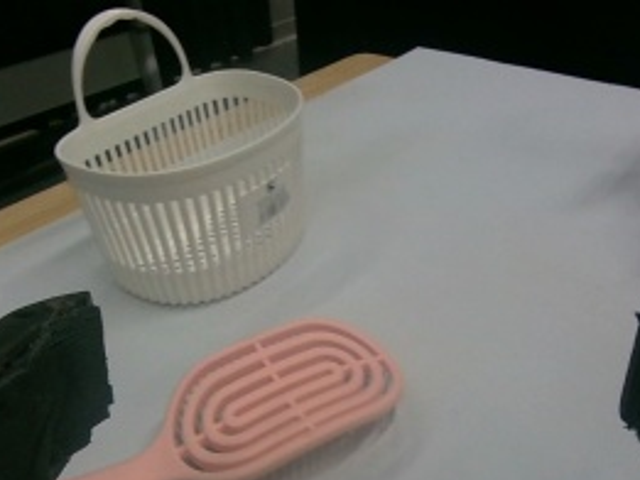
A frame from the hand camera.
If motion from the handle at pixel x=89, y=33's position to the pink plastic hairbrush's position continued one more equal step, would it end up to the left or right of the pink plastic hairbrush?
right
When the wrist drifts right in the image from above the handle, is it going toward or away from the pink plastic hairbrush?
toward
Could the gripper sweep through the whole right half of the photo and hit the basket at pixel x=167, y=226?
no
